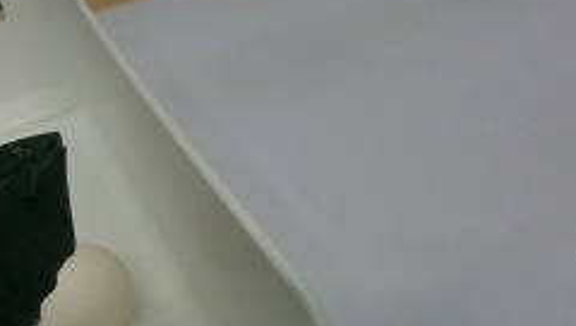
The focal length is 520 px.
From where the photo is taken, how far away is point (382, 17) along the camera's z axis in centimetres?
38.0

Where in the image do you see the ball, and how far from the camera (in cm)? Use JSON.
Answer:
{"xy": [85, 303], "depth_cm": 18.8}

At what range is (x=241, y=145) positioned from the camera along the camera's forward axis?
0.928 feet

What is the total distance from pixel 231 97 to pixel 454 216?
0.15 meters

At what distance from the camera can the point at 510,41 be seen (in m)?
0.35

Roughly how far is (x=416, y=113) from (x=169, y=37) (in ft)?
0.60

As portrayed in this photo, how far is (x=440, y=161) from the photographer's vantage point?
0.27 meters

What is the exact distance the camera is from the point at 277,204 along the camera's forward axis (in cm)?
25.2

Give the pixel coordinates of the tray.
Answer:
[166,173]

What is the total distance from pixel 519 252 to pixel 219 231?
0.15m

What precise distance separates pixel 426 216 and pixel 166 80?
0.598 ft

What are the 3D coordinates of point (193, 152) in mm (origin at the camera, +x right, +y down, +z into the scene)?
(-26, -3, 141)

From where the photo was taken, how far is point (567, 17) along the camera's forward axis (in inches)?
14.72

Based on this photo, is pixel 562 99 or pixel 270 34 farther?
pixel 270 34

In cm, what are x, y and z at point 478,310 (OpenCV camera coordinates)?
(7.6, 5.8, 21.1)

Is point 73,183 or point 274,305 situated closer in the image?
point 274,305

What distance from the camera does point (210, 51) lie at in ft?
1.15

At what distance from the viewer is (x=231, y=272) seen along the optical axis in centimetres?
15.1

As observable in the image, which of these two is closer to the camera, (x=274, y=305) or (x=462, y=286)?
(x=274, y=305)
